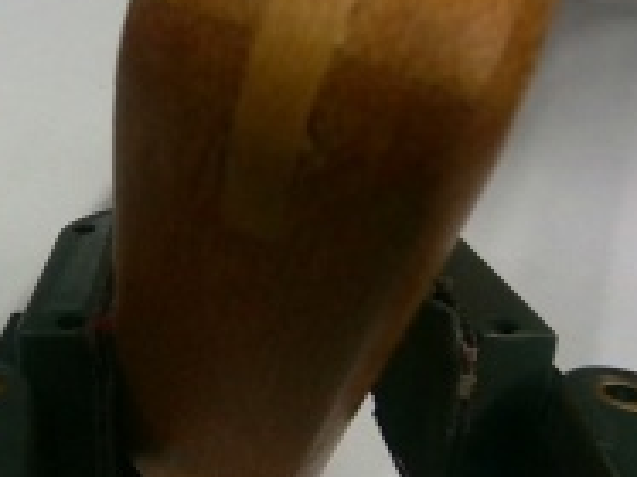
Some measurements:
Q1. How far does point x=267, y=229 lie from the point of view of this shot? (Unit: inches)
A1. About 2.1 in.

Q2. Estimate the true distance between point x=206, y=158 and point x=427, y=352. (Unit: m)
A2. About 0.043 m.

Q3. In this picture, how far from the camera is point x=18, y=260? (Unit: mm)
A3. About 169 mm.

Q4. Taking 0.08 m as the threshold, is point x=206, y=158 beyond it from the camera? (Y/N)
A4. N.

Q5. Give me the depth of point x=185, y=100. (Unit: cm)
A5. About 4.9 cm.

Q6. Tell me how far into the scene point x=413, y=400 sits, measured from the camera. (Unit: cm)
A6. About 8.7 cm.

